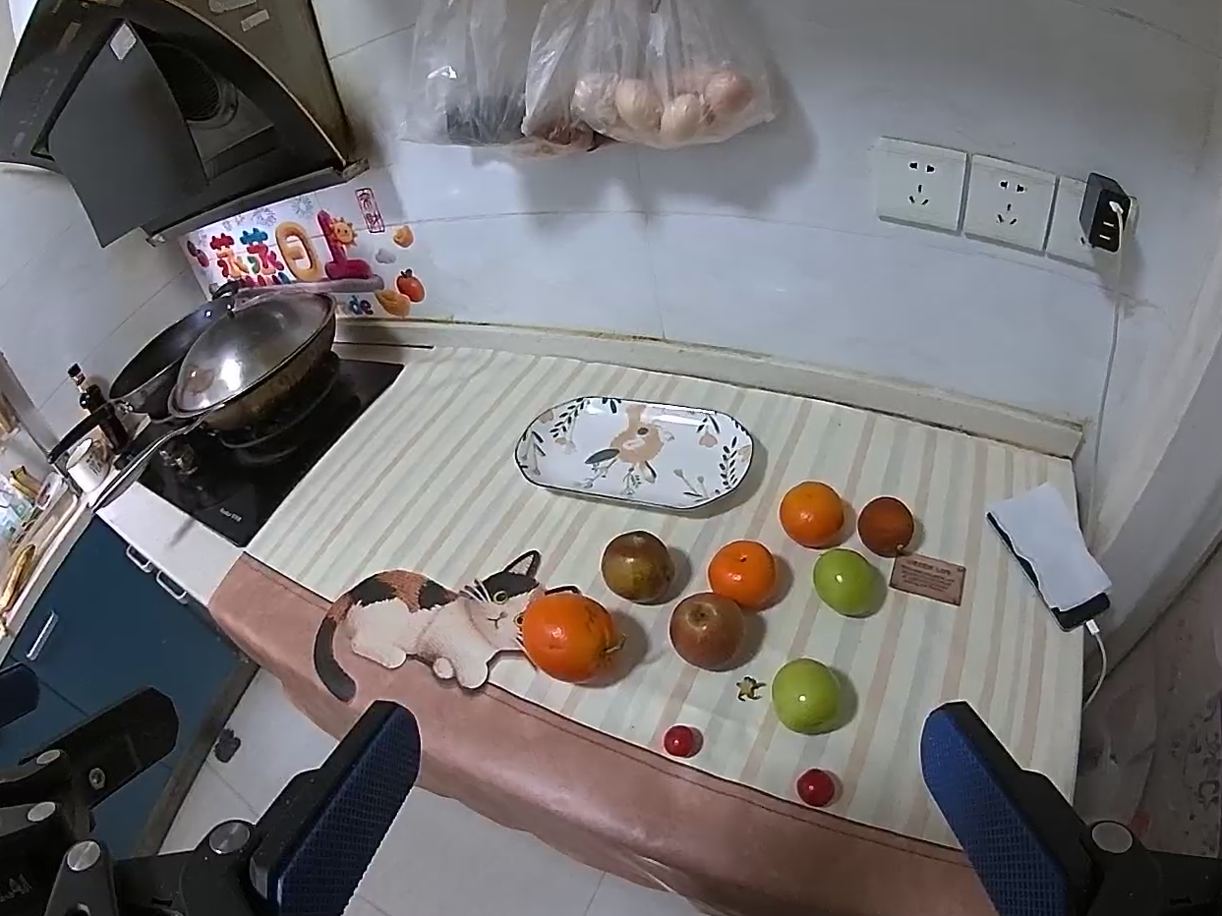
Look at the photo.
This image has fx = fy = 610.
- If the big orange at x=572, y=639 were tagged 'small' and the plate at x=605, y=448 tagged 'large', would the tags be wrong?
A: no
B: yes
- A
- From the camera's view, is it untrue that the big orange at x=572, y=639 is not to the left of the small card at x=927, y=577?
A: yes
B: no
- A
- Would the gripper need to open wider for the big orange at x=572, y=639 than for the plate at x=605, y=448?
A: no
B: yes
- A
- If a line-scan sensor read this frame column by column starting from the left edge, which would it capture first, the small card at x=927, y=577 or the big orange at x=572, y=639?
A: the big orange
B: the small card
- A
